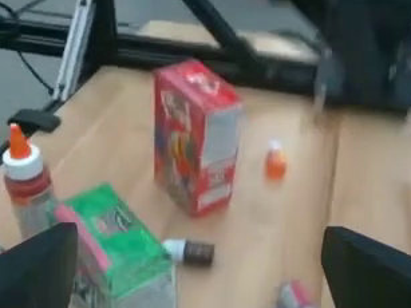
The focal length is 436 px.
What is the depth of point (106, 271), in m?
0.20
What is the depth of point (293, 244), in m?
0.38
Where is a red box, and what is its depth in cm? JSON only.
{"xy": [198, 135], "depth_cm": 34.2}
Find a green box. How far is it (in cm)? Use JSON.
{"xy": [131, 277], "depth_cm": 20.6}
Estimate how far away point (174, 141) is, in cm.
37.6
